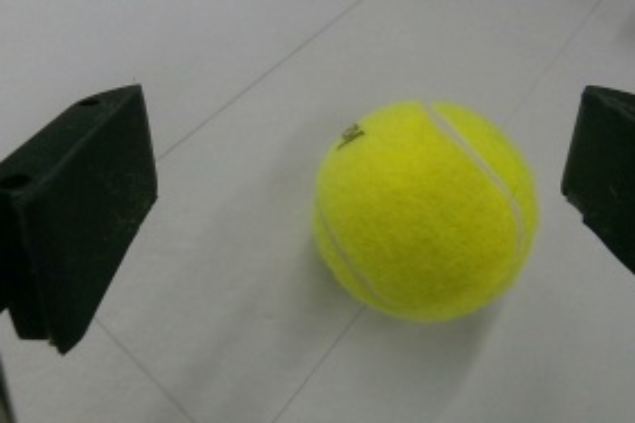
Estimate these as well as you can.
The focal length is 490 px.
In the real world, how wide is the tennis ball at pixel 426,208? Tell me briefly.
The real width of the tennis ball at pixel 426,208 is roughly 62 millimeters.
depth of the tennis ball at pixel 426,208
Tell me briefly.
The tennis ball at pixel 426,208 lies at roughly 122 millimeters from the camera.
